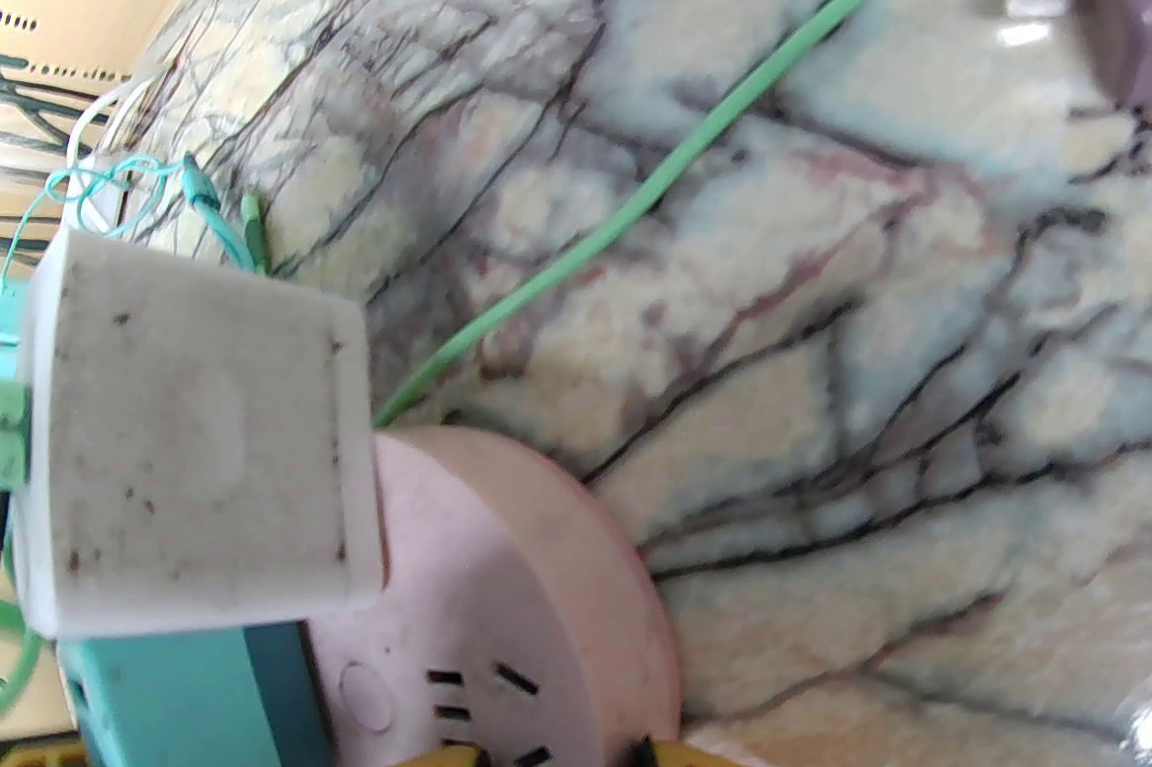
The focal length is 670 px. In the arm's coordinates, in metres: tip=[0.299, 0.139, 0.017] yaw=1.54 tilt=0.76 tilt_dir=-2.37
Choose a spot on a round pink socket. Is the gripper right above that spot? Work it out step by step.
Round pink socket: at (516, 632)
Going straight down, the gripper lands at: (585, 720)
Offset right in the picture: about -0.006 m
Offset up in the picture: about 0.016 m
Picture right, in the arm's axes = (cos(yaw), sin(yaw)) = (cos(1.54), sin(1.54)) = (0.031, 1.000)
Picture up, in the arm's axes = (-sin(yaw), cos(yaw)) = (-1.000, 0.031)
Move = offset right * picture right + offset up * picture up = -0.006 * (0.031, 1.000) + 0.016 * (-1.000, 0.031) = (-0.016, -0.006) m
Target = tip + move = (0.299, 0.139) + (-0.016, -0.006) = (0.283, 0.133) m
Length of the move = sqrt((-0.016)^2 + (-0.006)^2) = 0.017 m
Lined up (within 0.02 m)? 0.017 < 0.02, so yes
